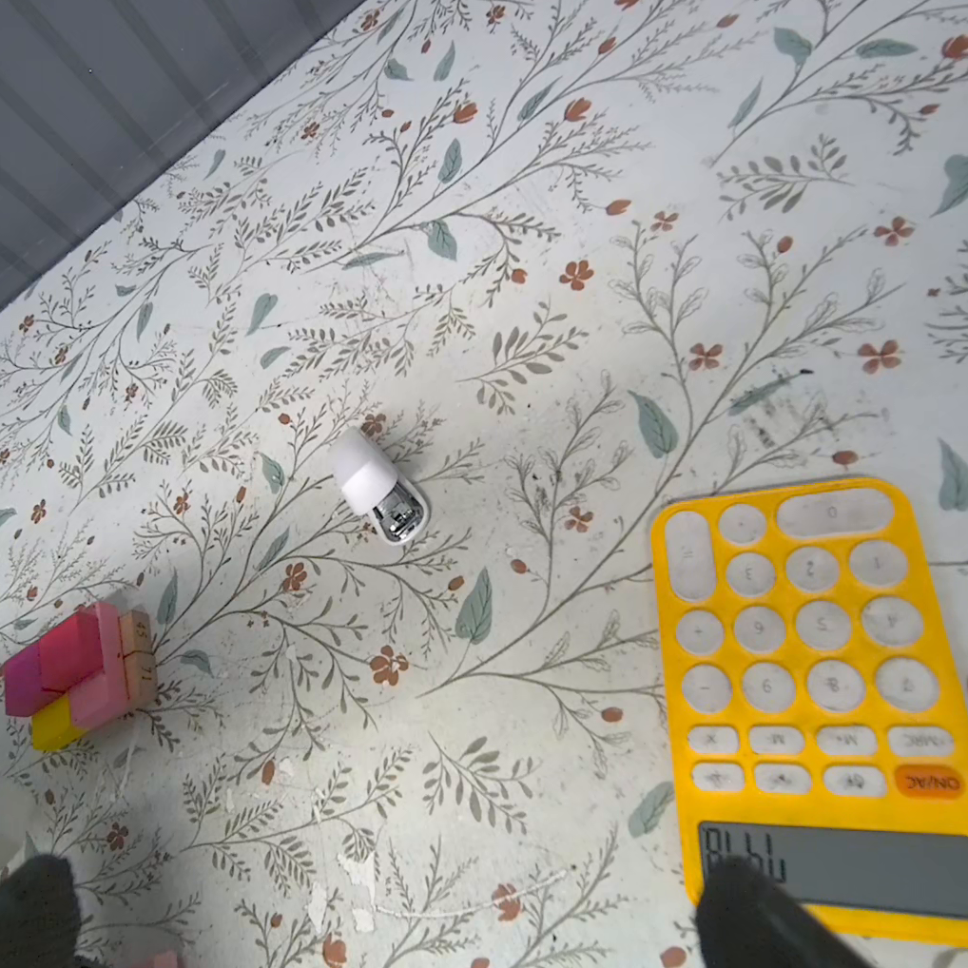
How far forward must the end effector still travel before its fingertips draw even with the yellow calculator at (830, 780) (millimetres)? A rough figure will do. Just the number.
86
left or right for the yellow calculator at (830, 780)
right
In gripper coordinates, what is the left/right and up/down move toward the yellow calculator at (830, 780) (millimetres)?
right 144, then down 73
